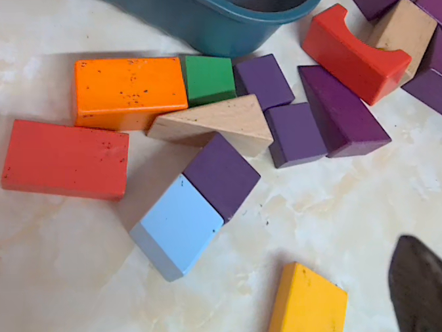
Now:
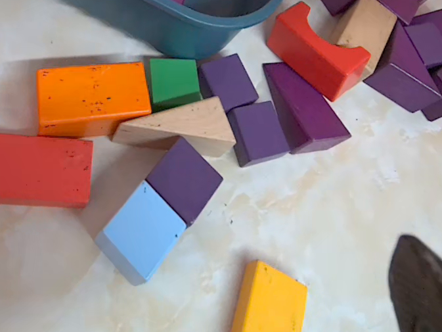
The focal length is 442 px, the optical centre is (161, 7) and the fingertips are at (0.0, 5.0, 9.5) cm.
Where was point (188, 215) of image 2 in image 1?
[225, 211]
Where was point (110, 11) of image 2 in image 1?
[147, 8]
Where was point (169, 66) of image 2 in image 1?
[204, 63]
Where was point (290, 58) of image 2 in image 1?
[326, 61]
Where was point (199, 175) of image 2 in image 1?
[236, 170]
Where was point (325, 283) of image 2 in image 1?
[365, 291]
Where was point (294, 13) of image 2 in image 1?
[330, 15]
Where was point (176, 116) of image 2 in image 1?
[212, 112]
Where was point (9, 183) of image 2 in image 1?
[46, 172]
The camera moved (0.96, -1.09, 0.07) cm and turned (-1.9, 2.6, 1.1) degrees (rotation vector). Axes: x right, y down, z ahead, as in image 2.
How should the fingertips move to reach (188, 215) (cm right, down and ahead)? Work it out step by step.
Match in image 1: (225, 211)
Lens distortion: small
Corrected for the turn = (225, 211) rotated by (1.9, -2.6, -1.1) degrees = (208, 191)
Parallax in y = 191 − 215 = -24 px
Pixels from centre = 191 − 7 = 184 px
Depth = (focal length × move down − pixels from centre × move ahead) ÷ parallax = (442 × (-1.09) − 184 × 0.07) ÷ (-24) = (-481.78 − 12.88) ÷ (-24) = -494.66 ÷ (-24) = 20.6 cm
Right of the camera ≈ 1.2 cm
Down from the camera ≈ 9.1 cm
From the fingertips = (right, down, depth) − fingertips = (1.2, 9.1, 20.6) − (0.0, 5.0, 9.5) = (1.2, 4.1, 11.1) cm
Is that point where the fingertips would close? no
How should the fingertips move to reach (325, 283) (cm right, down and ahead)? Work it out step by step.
Match in image 1: (365, 291)
Lens distortion: small
Corrected for the turn = (365, 291) rotated by (1.9, -2.6, -1.1) degrees = (342, 262)
Parallax in y = 262 − 283 = -21 px
Pixels from centre = 262 − 7 = 255 px
Depth = (focal length × move down − pixels from centre × move ahead) ÷ parallax = (442 × (-1.09) − 255 × 0.07) ÷ (-21) = (-481.78 − 17.85) ÷ (-21) = -499.63 ÷ (-21) = 23.8 cm
Right of the camera ≈ 8.8 cm
Down from the camera ≈ 13.9 cm
From the fingertips = (right, down, depth) − fingertips = (8.8, 13.9, 23.8) − (0.0, 5.0, 9.5) = (8.8, 8.9, 14.3) cm
Is that point where the fingertips would close? no
